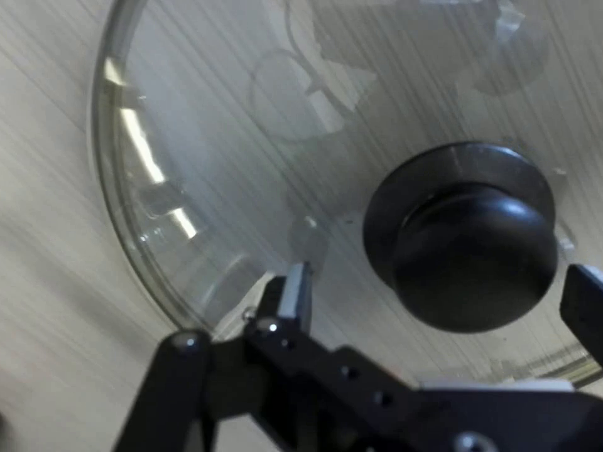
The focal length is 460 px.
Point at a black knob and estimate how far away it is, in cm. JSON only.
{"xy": [460, 243], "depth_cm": 14.3}
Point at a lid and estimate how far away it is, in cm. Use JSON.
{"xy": [270, 99], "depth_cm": 15.8}
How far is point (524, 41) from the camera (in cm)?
14.8
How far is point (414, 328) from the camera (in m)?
0.210
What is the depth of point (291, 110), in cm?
16.0
